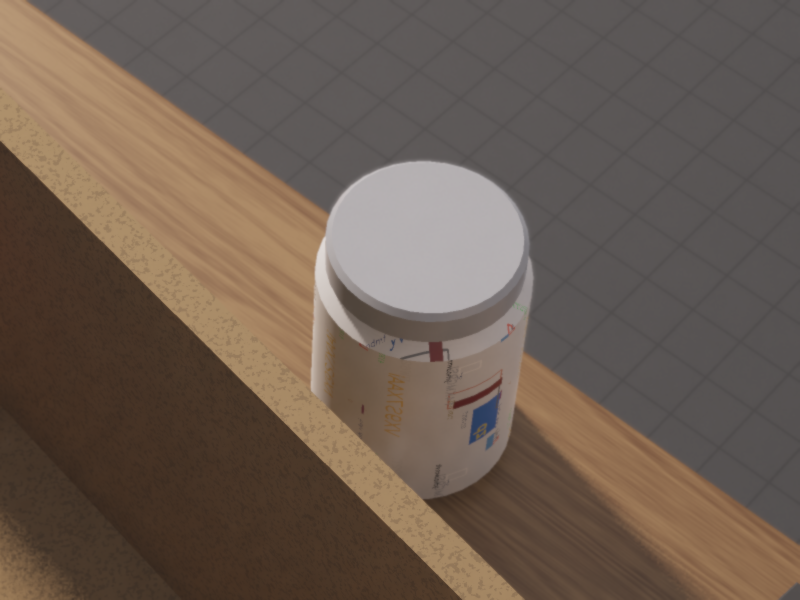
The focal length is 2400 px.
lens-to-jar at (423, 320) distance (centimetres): 76.8
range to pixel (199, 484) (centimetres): 74.7
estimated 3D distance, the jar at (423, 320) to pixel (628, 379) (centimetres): 93.1
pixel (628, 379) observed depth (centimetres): 168.5
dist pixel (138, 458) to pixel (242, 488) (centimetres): 7.0
